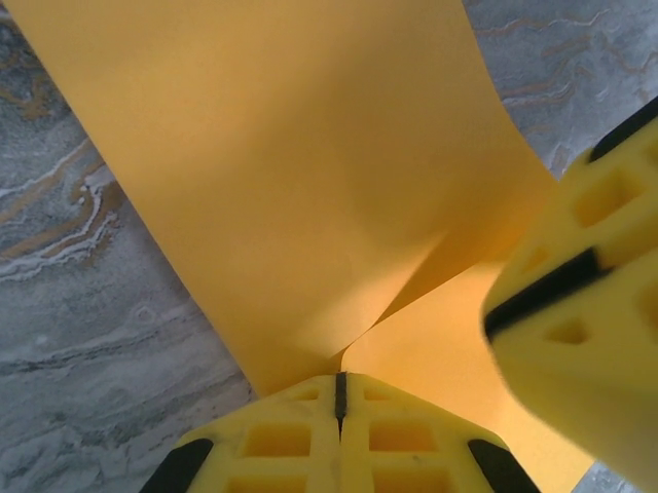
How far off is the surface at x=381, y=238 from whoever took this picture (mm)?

Close to 97mm.

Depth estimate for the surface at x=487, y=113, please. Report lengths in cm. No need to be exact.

11cm from the camera.

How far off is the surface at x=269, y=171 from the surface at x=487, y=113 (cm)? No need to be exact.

Around 6cm, point to point.

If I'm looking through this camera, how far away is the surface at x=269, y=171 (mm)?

84mm, roughly.

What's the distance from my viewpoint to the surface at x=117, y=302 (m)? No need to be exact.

Maybe 0.08m.

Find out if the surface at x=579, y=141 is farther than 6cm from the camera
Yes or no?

Yes

